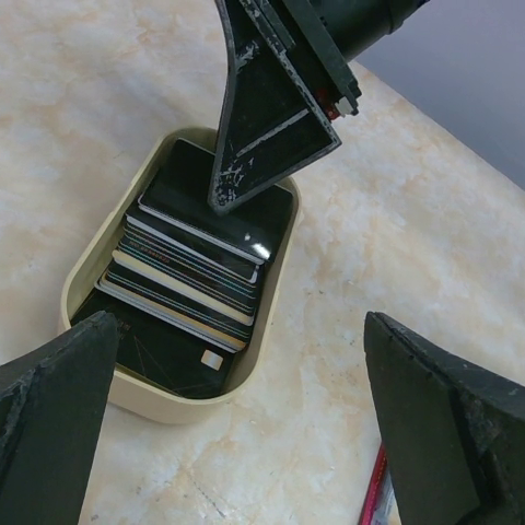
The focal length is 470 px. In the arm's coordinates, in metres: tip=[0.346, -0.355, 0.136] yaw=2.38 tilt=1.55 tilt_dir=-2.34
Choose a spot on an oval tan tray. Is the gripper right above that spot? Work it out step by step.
Oval tan tray: at (136, 396)
Where the gripper would land: (162, 442)
Gap right in the image ≈ -0.019 m
Gap up in the image ≈ 0.010 m
Image right, in the arm's axes = (cos(yaw), sin(yaw)) = (cos(2.38), sin(2.38)) = (-0.724, 0.690)
Image up, in the arm's axes = (-sin(yaw), cos(yaw)) = (-0.690, -0.724)
Move = gap right · image right + gap up · image up = -0.019 · (-0.724, 0.690) + 0.010 · (-0.690, -0.724) = (0.007, -0.020) m
Goal = tip + move = (0.346, -0.355) + (0.007, -0.020) = (0.353, -0.375) m
Length of the move = √(0.007² + (-0.020)²) = 0.021 m
Lined up (within 0.02 m)? 0.021 ≥ 0.02, so no
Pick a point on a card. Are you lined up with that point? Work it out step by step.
Card: at (164, 356)
Where the gripper would land: (162, 442)
Gap right in the image ≈ -0.005 m
Gap up in the image ≈ 0.039 m
Image right, in the arm's axes = (cos(yaw), sin(yaw)) = (cos(2.38), sin(2.38)) = (-0.724, 0.690)
Image up, in the arm's axes = (-sin(yaw), cos(yaw)) = (-0.690, -0.724)
Move = gap right · image right + gap up · image up = -0.005 · (-0.724, 0.690) + 0.039 · (-0.690, -0.724) = (-0.023, -0.032) m
Goal = tip + move = (0.346, -0.355) + (-0.023, -0.032) = (0.323, -0.387) m
Length of the move = √((-0.023)² + (-0.032)²) = 0.039 m
Lined up (within 0.02 m)? 0.039 ≥ 0.02, so no
